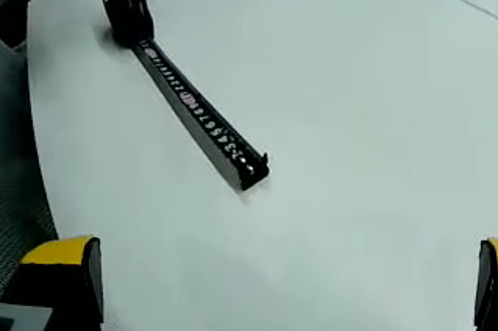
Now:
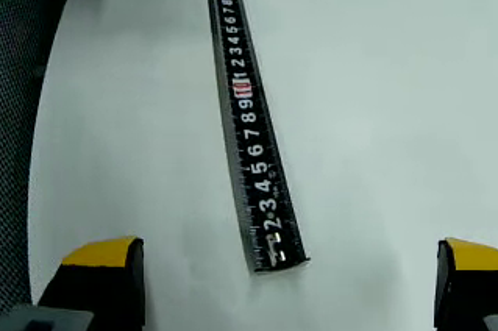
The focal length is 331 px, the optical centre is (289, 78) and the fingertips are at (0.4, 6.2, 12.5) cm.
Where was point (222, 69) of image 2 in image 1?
[180, 106]
